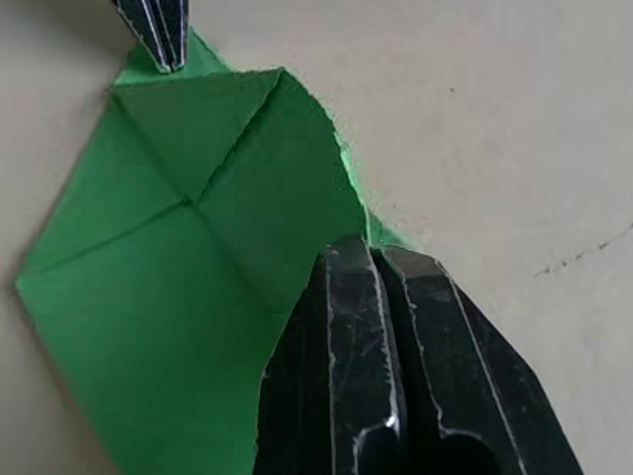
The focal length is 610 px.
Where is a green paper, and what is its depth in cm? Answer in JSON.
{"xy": [163, 279], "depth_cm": 13.3}
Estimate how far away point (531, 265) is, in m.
0.14
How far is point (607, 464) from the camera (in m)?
0.11
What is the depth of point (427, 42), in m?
0.18
